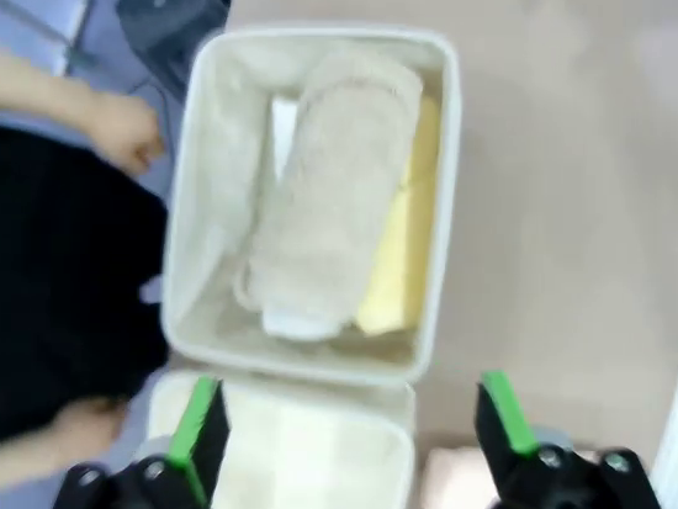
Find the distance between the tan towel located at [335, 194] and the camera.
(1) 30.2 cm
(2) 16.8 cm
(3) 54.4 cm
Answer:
1
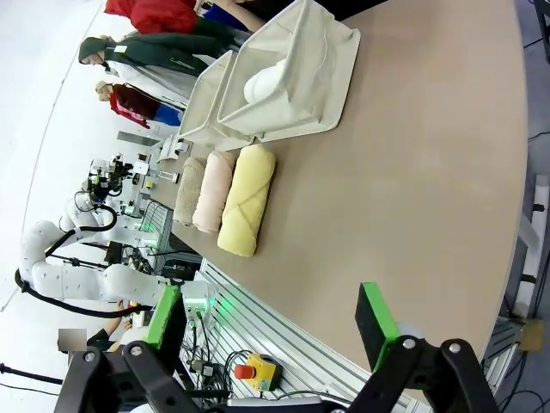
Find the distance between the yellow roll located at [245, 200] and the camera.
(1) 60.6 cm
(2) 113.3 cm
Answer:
1
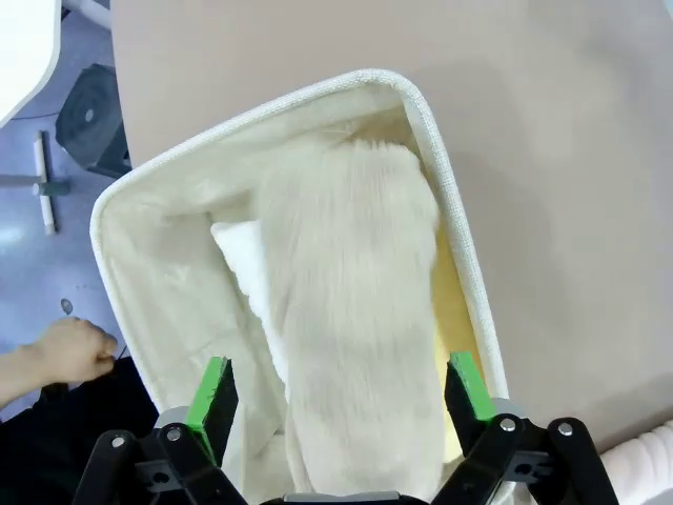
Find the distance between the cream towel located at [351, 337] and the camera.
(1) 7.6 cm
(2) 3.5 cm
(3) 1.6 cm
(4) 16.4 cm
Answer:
4
